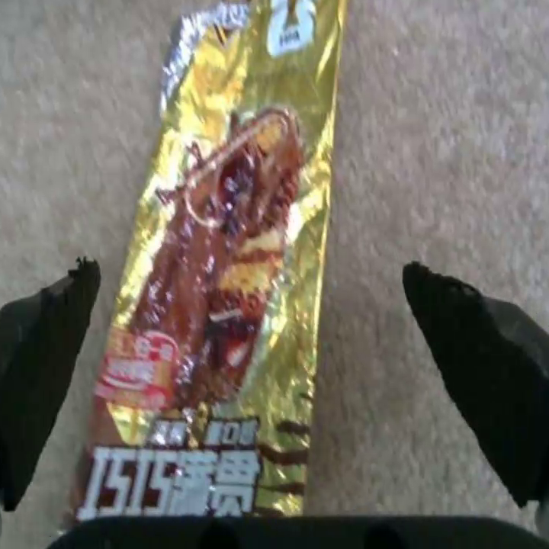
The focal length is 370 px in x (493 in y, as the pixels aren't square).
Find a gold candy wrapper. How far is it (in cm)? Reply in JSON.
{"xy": [200, 424], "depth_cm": 12.0}
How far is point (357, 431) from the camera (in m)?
0.13
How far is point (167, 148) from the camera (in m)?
0.15
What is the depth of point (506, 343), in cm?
8.2
